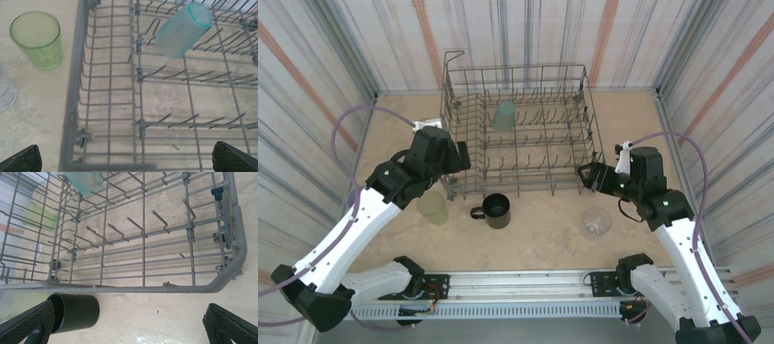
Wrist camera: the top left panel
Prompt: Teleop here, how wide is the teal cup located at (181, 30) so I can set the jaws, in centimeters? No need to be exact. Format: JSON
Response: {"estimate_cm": 7}

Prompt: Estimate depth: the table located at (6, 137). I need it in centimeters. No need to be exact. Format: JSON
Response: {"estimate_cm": 32}

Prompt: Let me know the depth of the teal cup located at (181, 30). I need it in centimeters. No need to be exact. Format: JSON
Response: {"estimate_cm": 34}

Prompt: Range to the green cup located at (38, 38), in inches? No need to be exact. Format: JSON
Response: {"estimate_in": 15}

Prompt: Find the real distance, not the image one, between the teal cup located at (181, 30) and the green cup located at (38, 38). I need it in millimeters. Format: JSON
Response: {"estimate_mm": 300}

